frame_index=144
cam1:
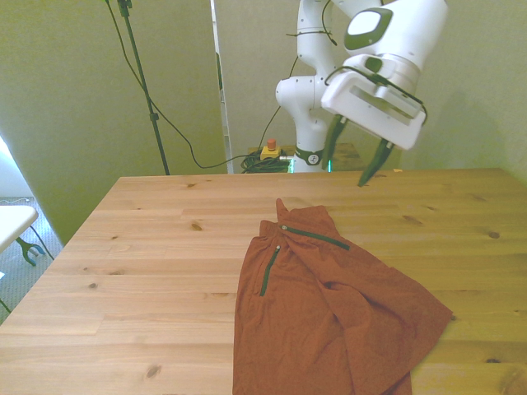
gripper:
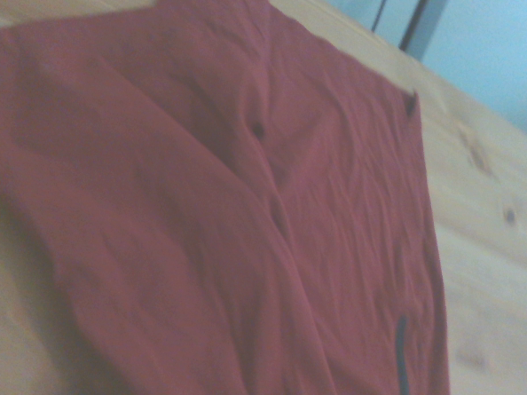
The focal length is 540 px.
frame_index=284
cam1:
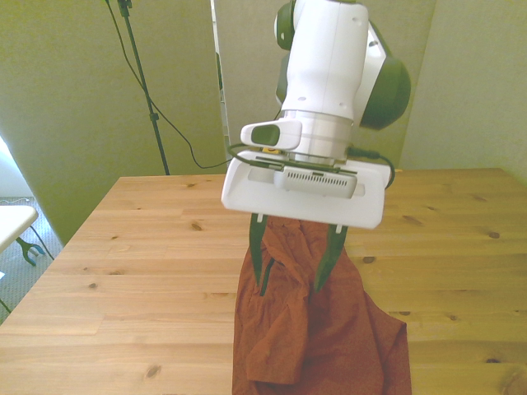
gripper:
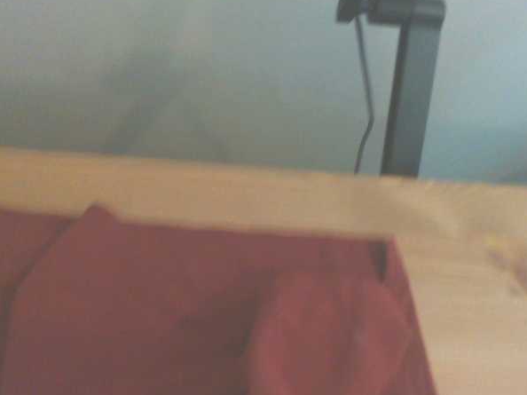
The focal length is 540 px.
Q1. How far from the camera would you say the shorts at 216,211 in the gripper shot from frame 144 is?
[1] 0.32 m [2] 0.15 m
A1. 1

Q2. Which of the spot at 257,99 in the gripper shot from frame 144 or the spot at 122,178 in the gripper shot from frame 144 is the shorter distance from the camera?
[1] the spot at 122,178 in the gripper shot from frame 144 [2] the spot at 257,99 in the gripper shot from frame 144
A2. 1

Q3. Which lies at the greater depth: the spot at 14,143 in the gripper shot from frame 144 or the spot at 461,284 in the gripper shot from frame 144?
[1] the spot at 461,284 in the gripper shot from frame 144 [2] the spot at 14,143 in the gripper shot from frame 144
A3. 1

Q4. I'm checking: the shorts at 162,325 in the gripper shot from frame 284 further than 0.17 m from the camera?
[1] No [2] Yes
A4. 2

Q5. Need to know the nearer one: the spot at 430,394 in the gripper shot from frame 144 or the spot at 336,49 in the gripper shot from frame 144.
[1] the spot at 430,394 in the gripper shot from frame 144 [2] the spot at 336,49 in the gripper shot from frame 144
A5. 1

